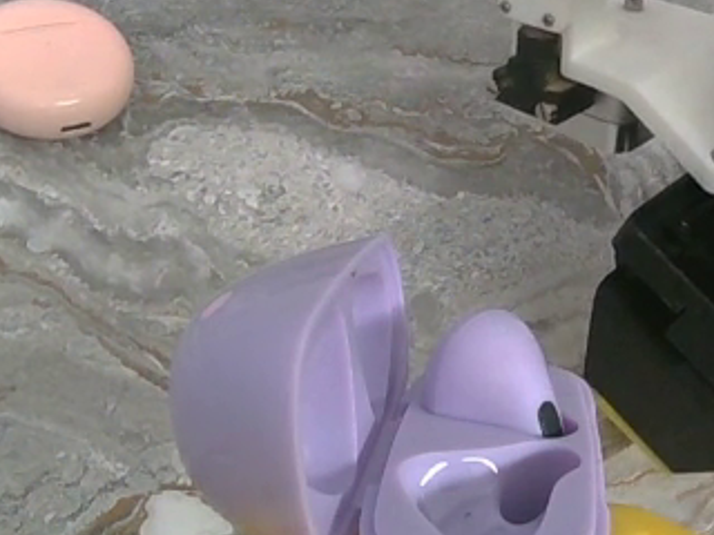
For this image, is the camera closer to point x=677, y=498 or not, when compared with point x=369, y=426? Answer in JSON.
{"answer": false}
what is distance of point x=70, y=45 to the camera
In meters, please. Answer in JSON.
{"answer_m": 0.272}
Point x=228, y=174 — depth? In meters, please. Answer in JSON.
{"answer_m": 0.287}
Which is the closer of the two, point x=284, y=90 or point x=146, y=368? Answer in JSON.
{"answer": "point x=146, y=368"}
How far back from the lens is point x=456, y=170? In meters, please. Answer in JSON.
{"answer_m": 0.312}
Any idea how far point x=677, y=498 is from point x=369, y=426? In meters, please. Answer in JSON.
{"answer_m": 0.217}
